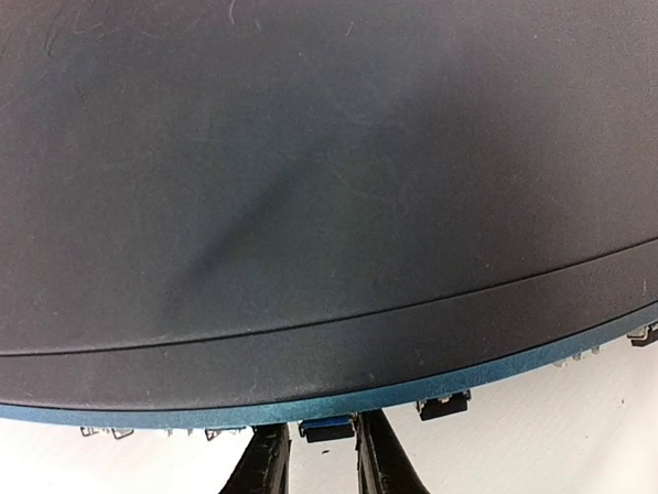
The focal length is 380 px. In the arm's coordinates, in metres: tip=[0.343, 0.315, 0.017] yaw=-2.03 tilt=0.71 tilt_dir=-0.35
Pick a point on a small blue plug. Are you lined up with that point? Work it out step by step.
Small blue plug: pixel (330, 428)
Going straight down, the gripper lands at: (321, 423)
Offset right in the image ≈ 0.004 m
Offset up in the image ≈ 0.002 m
Image right, in the arm's axes = (cos(yaw), sin(yaw)) = (cos(-2.03), sin(-2.03)) = (-0.443, -0.896)
Image up, in the arm's axes = (-sin(yaw), cos(yaw)) = (0.896, -0.443)
Move = offset right · image right + offset up · image up = 0.004 · (-0.443, -0.896) + 0.002 · (0.896, -0.443) = (0.000, -0.004) m
Target = tip + move = (0.343, 0.315) + (0.000, -0.004) = (0.343, 0.311) m
Length of the move = √(0.000² + (-0.004)²) = 0.004 m
Lined up (within 0.02 m)? 0.004 < 0.02, so yes
